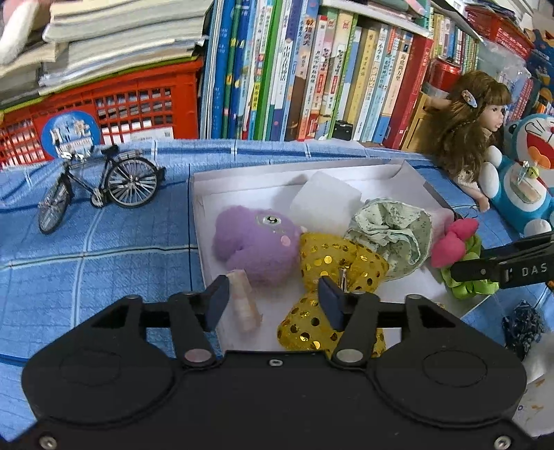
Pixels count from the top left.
closer: the spot at column 341, row 126 or the spot at column 454, row 216	The spot at column 454, row 216
closer: the spot at column 451, row 241 or the spot at column 303, row 123	The spot at column 451, row 241
closer: the spot at column 242, row 24 or the spot at column 256, row 110	The spot at column 242, row 24
depth at the spot at column 325, row 190	244 mm
